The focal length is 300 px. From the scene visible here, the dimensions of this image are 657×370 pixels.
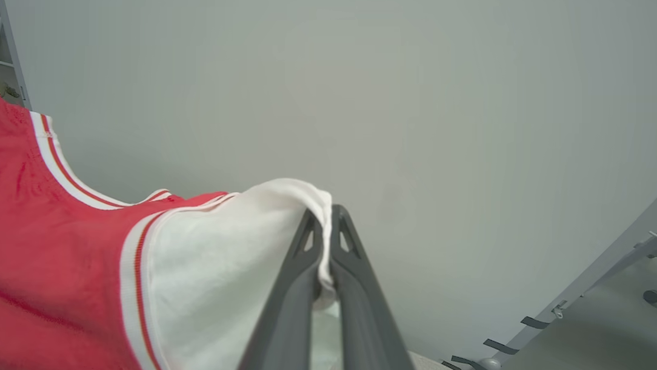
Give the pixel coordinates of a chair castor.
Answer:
[651,297]

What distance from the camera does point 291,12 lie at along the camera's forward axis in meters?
0.40

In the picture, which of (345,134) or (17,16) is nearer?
(345,134)

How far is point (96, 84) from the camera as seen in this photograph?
559 mm

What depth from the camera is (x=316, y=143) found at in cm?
48.8

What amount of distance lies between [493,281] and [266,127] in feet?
1.54

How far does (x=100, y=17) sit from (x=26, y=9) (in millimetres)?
200

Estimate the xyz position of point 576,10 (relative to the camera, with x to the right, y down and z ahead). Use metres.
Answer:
(0.267, -0.188, 0.318)

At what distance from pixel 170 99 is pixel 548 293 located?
73.7 cm

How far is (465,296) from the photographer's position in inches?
21.88

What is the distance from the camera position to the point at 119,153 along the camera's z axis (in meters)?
0.63

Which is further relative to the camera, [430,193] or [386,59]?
[430,193]

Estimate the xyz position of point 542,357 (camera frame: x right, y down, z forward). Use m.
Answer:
(0.715, 0.578, 0.997)

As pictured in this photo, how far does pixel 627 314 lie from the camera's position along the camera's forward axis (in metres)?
1.33

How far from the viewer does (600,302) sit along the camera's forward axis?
4.433 feet

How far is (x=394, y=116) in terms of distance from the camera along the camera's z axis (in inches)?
17.03

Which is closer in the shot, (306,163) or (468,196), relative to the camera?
(468,196)

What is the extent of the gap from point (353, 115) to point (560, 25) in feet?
0.85
